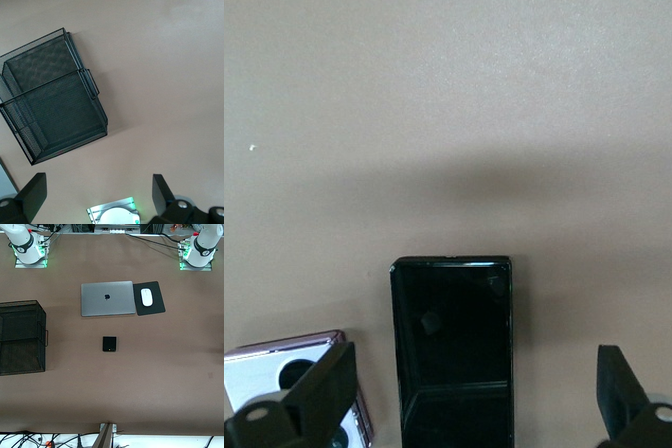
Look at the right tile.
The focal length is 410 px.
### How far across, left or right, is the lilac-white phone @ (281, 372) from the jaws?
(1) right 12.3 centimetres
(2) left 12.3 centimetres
2

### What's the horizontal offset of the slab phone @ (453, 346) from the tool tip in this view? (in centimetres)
left 2.0 centimetres

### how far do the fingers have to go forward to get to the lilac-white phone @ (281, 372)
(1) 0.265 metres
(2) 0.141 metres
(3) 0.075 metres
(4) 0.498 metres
3

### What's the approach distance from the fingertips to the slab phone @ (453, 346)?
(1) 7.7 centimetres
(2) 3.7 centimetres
1

